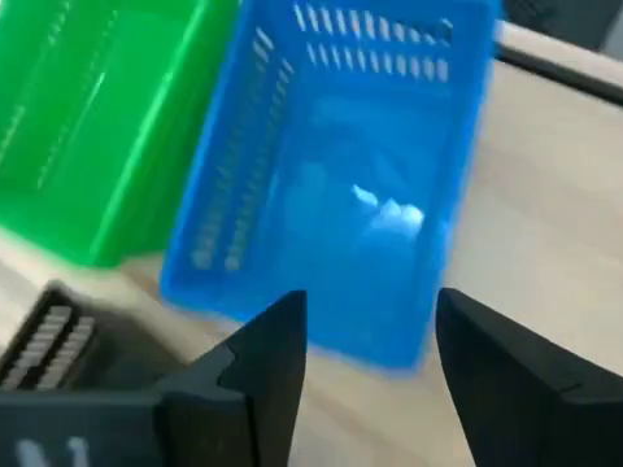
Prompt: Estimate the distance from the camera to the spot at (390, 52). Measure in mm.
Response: Its depth is about 220 mm.

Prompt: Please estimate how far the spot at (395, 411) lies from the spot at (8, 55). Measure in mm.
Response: Roughly 280 mm in a straight line.

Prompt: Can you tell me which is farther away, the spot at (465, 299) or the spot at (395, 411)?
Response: I'd go with the spot at (395, 411).

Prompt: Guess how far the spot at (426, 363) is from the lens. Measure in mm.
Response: Estimated at 210 mm.

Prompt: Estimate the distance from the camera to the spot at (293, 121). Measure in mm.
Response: Roughly 249 mm.

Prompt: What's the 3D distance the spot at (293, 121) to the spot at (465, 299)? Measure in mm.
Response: Around 180 mm.

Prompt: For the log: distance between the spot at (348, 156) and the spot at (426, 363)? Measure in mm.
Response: My estimate is 119 mm.

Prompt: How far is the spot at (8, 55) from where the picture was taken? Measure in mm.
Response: 233 mm.

